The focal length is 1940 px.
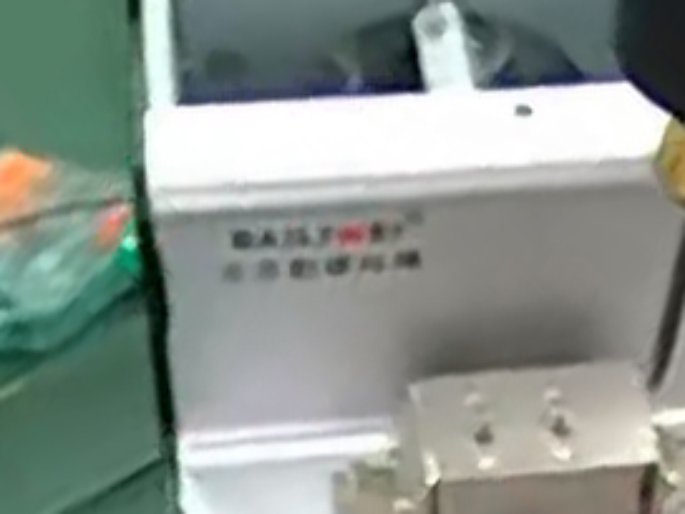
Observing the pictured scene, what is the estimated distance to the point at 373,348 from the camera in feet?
1.275

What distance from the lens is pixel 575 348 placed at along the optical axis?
1.285 ft

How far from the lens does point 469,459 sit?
0.356 meters

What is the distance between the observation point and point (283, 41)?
433mm

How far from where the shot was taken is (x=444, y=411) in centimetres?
36.1

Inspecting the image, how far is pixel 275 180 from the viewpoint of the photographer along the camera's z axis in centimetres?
36.1

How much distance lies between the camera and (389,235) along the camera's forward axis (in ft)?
1.181

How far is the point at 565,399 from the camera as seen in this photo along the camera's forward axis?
362 millimetres

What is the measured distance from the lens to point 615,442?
1.179 ft
